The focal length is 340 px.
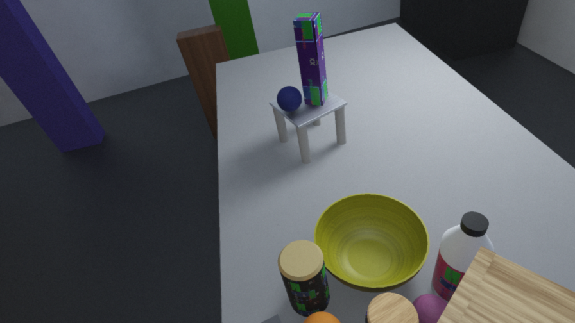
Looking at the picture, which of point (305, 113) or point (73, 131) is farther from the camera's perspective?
point (73, 131)

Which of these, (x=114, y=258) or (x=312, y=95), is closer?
(x=312, y=95)

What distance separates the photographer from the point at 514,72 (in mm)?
2013

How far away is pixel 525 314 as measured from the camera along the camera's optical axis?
21.6cm

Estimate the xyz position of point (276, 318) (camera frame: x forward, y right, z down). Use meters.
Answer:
(0.510, -0.016, 0.236)

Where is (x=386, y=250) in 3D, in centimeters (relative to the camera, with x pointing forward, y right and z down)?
(59.9, 17.4, 15.7)

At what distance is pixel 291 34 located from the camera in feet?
8.97

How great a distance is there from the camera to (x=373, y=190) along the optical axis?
71.1 centimetres

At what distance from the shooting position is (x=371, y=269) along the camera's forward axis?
0.58m

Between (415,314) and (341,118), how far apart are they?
0.47 metres

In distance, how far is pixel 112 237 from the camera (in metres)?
1.55

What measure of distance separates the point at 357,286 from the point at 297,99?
1.330 ft

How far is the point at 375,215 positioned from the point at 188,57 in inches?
53.41

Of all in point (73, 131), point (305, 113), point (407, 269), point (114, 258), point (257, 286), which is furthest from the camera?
point (73, 131)

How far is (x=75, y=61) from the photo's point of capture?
242.4cm

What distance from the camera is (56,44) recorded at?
2.33 metres

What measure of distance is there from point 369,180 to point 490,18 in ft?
6.31
